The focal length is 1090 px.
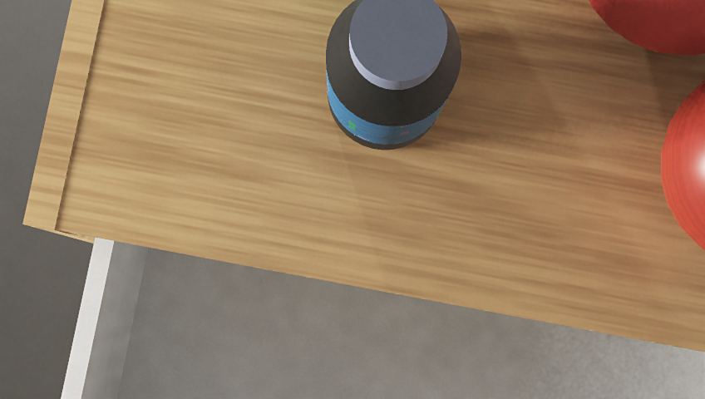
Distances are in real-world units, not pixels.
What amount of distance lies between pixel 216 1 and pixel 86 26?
0.052 meters

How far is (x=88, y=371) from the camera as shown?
448 millimetres

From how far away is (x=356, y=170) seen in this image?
421mm

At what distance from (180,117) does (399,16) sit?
0.123m

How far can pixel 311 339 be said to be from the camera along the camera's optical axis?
20.73 inches

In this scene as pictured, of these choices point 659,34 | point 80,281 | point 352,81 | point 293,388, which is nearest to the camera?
point 352,81

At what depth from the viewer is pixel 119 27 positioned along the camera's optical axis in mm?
425

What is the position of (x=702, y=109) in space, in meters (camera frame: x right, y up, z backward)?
(0.120, 0.031, -0.373)

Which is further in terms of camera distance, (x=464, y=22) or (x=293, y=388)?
(x=293, y=388)

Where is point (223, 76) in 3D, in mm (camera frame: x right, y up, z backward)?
(-50, 48, -424)

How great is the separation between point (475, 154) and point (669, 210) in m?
0.079

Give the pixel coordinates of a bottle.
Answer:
(391, 70)

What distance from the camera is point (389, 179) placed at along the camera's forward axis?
42.1 centimetres

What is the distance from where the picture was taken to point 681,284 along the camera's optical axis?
419 millimetres

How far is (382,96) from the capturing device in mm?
348

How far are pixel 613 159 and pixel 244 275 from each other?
195mm

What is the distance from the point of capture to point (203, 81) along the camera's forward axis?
424mm

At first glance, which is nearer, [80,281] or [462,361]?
[462,361]
